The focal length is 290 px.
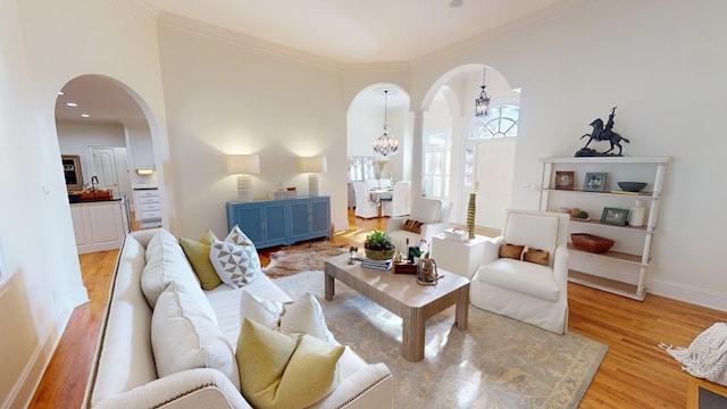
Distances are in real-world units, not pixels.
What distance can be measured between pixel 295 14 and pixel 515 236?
3.66 metres

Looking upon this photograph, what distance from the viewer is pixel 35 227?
7.44 ft

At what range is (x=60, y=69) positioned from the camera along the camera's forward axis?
2676 mm

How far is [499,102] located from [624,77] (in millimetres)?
2706

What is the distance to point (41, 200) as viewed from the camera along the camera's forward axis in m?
2.44

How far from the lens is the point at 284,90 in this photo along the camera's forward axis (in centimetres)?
476

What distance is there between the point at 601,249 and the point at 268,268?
12.9 ft

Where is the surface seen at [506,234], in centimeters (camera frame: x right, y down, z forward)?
(155, 33, 313)

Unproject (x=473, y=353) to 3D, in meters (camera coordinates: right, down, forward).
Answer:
(0.82, 1.12, 2.16)

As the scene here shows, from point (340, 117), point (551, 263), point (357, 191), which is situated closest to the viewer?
point (551, 263)

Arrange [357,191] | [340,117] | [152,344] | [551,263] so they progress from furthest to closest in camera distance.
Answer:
[357,191] > [340,117] > [551,263] > [152,344]

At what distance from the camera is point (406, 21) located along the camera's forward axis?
12.1 ft

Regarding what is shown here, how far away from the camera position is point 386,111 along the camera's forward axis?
30.7ft

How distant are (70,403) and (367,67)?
5.41 metres

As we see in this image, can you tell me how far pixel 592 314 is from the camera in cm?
270

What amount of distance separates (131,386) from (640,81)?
450 cm

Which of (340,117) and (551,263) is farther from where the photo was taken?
(340,117)

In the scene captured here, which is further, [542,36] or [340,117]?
[340,117]

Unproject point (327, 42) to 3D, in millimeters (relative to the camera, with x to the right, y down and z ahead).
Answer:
(-544, -2460, 4387)

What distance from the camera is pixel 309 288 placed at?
10.7 feet

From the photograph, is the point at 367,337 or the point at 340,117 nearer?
the point at 367,337

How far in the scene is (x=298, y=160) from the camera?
5.06m

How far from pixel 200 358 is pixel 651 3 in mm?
4623
